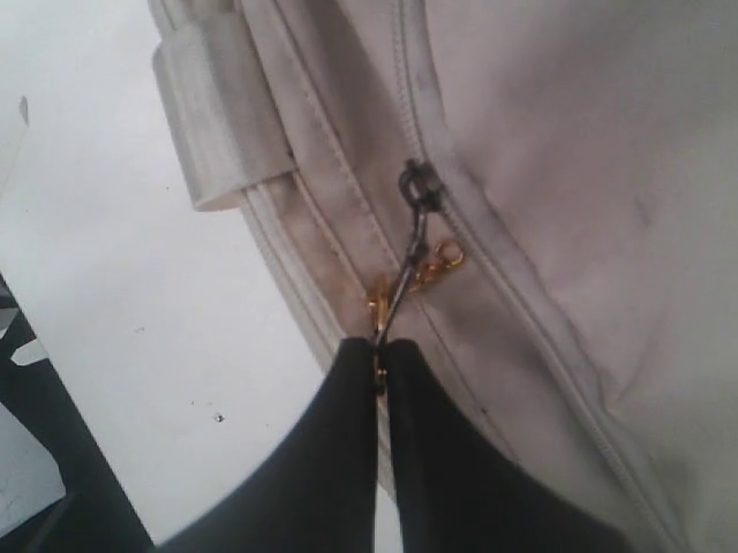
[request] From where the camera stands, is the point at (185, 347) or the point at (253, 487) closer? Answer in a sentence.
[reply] Checking the point at (185, 347) against the point at (253, 487), the one with less depth is the point at (253, 487).
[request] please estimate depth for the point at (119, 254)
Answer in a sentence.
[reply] The point at (119, 254) lies at roughly 31.9 cm from the camera.
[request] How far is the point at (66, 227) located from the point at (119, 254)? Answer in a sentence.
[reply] distance from the point at (66, 227) to the point at (119, 254) is roughly 3.7 cm
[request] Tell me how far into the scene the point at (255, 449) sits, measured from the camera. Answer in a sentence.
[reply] The point at (255, 449) lies at roughly 30.5 cm from the camera.
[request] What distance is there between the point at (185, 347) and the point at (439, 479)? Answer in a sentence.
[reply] The estimated distance from the point at (439, 479) to the point at (185, 347) is 26.3 cm.
